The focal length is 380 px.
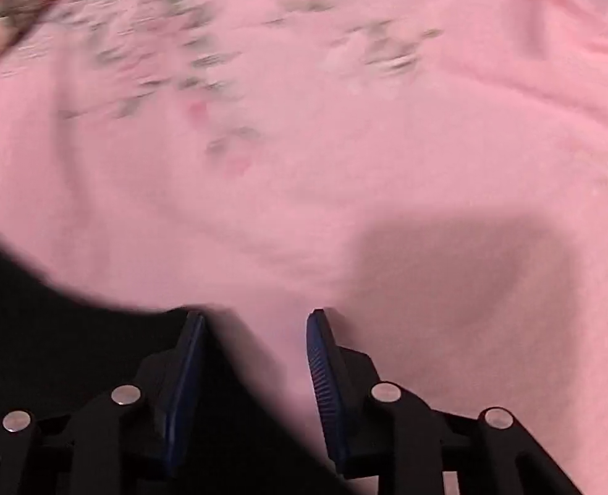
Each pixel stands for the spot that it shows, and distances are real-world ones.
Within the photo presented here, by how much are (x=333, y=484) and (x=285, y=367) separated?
4.4cm

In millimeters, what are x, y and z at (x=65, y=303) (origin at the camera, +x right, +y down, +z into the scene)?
(-95, 24, 132)

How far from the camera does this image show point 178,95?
7.48 inches

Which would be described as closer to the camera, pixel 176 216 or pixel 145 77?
pixel 176 216

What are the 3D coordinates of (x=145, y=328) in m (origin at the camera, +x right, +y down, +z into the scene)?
(-0.056, 0.030, 0.126)

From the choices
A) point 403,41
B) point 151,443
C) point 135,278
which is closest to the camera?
point 151,443

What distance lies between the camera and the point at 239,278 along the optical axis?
5.70 inches

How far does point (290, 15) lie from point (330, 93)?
0.079 m

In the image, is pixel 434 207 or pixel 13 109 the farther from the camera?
pixel 13 109

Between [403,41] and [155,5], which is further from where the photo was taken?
[155,5]

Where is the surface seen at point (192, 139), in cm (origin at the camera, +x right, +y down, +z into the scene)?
(-5.4, -5.3, 17.6)

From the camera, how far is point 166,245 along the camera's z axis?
0.152m

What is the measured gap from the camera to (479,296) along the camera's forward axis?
13.6cm

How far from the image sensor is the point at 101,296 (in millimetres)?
143

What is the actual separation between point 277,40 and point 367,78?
62mm

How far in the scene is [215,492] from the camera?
0.332 ft

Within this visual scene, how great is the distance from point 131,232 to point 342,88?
0.124 meters

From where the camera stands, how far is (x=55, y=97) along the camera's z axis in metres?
0.206

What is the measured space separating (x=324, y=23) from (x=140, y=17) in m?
0.145

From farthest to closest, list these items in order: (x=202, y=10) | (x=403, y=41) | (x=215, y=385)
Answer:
(x=202, y=10) > (x=403, y=41) > (x=215, y=385)

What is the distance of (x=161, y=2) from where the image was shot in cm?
23.4

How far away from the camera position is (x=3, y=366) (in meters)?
0.120

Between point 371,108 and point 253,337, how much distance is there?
0.390 ft
